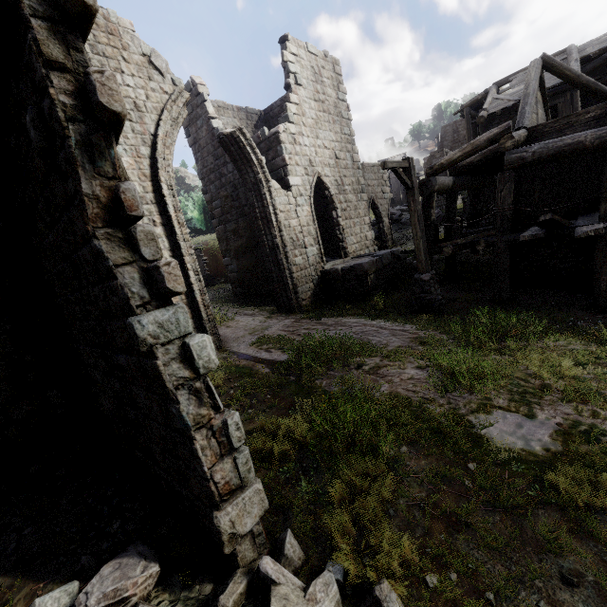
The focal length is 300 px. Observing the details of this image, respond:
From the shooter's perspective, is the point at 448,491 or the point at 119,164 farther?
the point at 448,491

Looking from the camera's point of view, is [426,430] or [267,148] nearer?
[426,430]

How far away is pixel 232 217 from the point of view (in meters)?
15.1

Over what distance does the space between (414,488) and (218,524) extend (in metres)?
2.43

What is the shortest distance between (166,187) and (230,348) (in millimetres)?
4897

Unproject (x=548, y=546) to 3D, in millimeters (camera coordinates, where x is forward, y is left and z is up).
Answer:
(2938, -2373, -2355)

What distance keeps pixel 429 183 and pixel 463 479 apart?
8948 millimetres

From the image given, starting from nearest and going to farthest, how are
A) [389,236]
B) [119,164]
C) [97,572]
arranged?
[119,164] → [97,572] → [389,236]

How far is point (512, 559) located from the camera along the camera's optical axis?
9.66 feet

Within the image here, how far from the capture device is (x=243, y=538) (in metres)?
3.11

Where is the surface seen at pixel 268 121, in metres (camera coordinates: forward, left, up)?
(18.83, 2.15, 11.27)

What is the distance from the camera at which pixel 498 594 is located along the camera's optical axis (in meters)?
2.71

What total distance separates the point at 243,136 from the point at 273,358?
773cm

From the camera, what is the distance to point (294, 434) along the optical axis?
200 inches

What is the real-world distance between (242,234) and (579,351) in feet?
43.0

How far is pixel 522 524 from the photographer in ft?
10.6

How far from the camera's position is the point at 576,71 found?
12.3 metres

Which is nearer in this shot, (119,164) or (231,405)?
(119,164)

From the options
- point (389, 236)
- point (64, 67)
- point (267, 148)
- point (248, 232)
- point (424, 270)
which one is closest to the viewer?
point (64, 67)

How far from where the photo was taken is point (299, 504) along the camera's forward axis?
152 inches

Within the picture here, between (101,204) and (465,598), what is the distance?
5.02 metres

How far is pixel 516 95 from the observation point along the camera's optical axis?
65.5 feet

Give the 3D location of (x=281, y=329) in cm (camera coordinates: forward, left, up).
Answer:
(1018, 75, -87)
